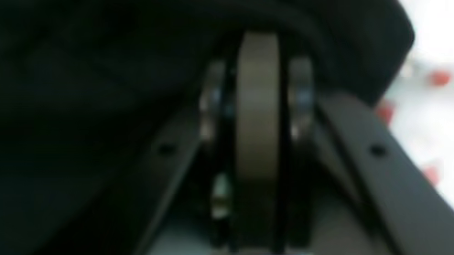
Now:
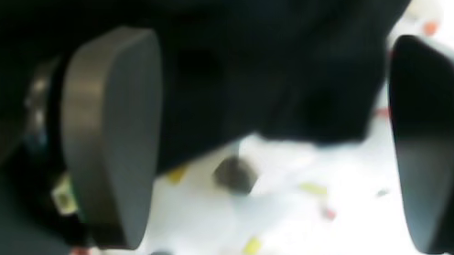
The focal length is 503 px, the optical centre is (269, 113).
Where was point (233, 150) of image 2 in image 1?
hidden
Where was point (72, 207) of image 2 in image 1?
on the gripper
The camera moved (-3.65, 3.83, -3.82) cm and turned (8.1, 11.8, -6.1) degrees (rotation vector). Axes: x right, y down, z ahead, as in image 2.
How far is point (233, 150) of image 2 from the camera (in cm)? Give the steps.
Same point in image 1: hidden, so can't triangulate
Depth ≈ 16.5 cm
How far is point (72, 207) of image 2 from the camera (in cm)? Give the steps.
Same point in image 1: it moves with the camera, so can't triangulate
Depth ≈ 8.6 cm
